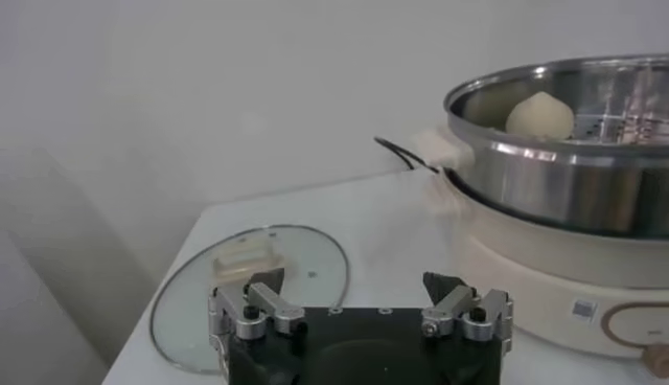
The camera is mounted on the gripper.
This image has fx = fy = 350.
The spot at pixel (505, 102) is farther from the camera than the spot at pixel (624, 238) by 19.9 centimetres.
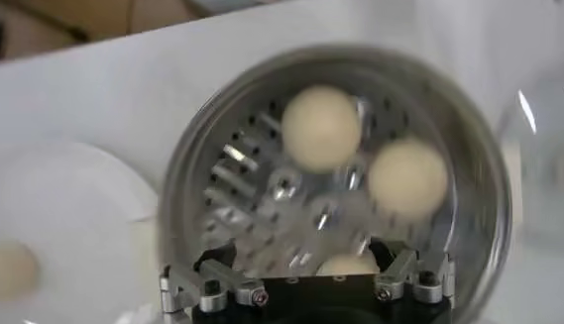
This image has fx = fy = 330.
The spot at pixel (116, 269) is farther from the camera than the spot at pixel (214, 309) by 33.2 centimetres.
